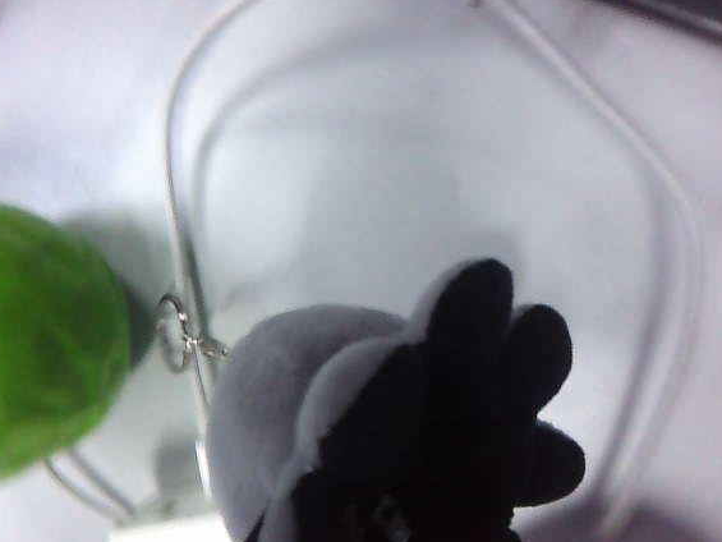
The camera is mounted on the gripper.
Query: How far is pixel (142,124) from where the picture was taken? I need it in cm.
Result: 18.4 cm
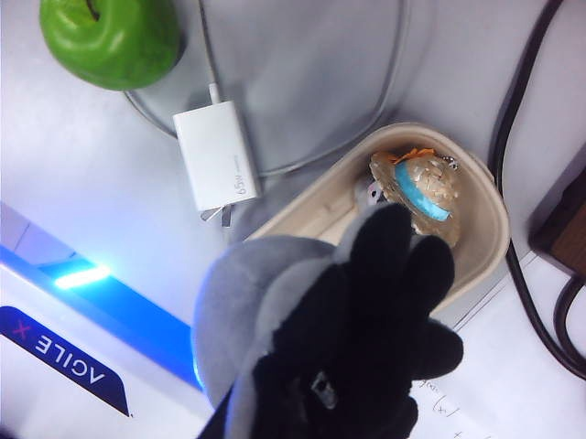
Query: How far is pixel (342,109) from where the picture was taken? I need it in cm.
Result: 30.0 cm
